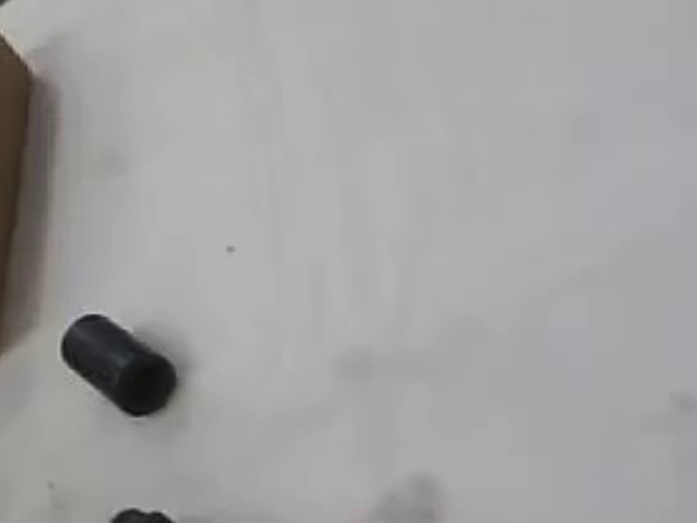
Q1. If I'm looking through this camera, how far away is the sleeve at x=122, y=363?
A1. 31.4 cm

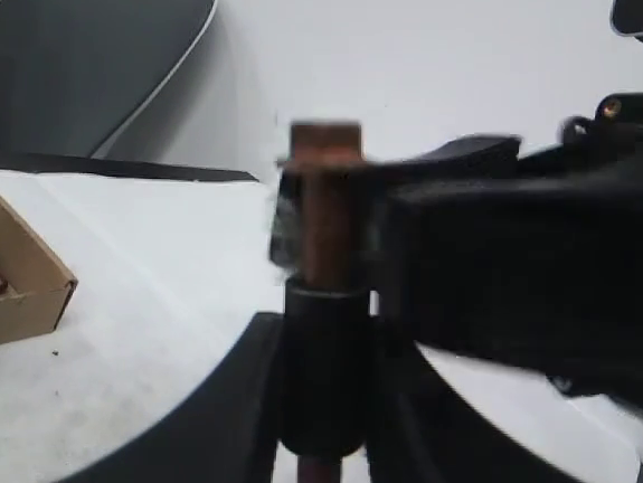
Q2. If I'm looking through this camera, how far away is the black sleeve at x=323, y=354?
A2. 10.3 cm

